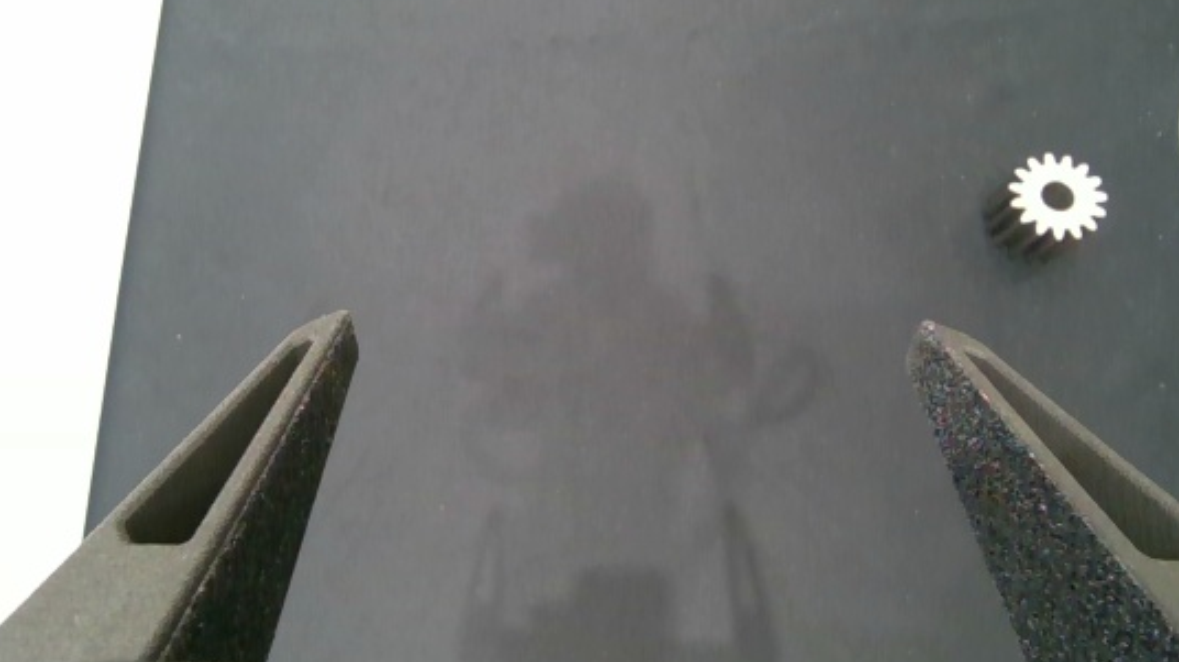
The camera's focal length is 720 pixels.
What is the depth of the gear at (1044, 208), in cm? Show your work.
Physical span ≈ 4.1 cm
Edge pixels: (1029, 161), (1057, 245)
Apparent span = √((1057 - 1029)² + (245 - 161)²) = 89 px
Depth = focal length · physical span / apparent span = 720 · 4.1 / 89 = 33.2 cm
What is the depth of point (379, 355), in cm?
34.5
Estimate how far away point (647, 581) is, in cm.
31.5
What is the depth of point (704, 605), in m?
0.312
